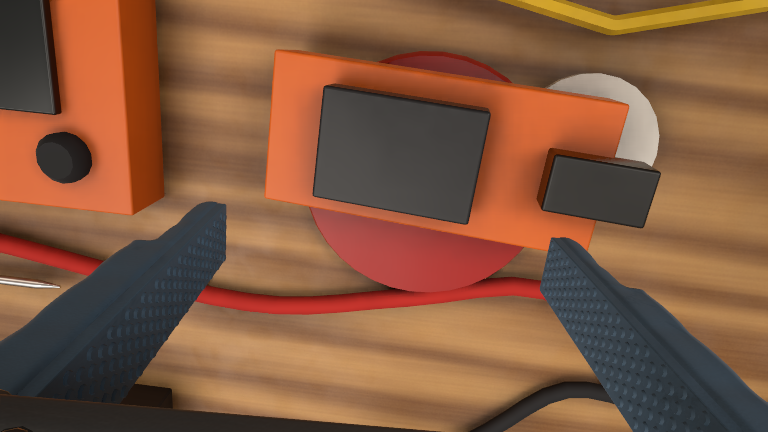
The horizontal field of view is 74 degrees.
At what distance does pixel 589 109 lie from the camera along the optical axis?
307mm

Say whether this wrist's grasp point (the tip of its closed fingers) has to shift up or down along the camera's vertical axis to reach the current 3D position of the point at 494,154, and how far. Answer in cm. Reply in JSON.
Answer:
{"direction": "up", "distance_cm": 5.2}

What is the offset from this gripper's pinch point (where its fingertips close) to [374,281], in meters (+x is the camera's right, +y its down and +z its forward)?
(-0.009, 0.042, 0.226)

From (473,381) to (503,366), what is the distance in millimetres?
30

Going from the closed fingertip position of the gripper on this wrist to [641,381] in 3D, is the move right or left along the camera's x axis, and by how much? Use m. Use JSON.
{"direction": "right", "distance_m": 0.065}

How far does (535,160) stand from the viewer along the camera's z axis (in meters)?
0.321

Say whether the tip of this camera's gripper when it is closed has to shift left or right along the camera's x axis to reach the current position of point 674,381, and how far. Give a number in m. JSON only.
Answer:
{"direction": "right", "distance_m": 0.066}

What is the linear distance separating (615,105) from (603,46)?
0.267 feet

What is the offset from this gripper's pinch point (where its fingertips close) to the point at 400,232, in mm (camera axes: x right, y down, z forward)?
(11, 0, 193)

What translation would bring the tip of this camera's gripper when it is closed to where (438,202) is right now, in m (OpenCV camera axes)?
(0.032, -0.021, 0.107)

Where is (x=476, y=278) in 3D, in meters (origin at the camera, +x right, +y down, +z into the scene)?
(0.074, 0.050, 0.411)

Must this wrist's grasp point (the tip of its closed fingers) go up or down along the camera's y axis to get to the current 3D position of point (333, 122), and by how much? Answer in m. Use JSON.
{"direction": "up", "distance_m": 0.069}

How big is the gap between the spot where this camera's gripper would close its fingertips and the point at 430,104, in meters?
0.122

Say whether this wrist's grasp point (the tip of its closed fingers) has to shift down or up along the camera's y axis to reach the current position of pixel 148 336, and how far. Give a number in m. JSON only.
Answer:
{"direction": "down", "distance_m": 0.019}

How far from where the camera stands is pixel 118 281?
130mm

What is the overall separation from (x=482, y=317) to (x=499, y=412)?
99 millimetres

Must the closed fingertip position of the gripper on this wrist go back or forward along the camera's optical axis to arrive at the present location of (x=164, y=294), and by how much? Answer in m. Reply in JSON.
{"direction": "back", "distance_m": 0.064}

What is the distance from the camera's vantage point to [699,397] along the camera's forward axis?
0.365 ft

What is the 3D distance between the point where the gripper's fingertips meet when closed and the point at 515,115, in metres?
0.152

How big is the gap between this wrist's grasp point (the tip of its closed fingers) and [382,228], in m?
0.194
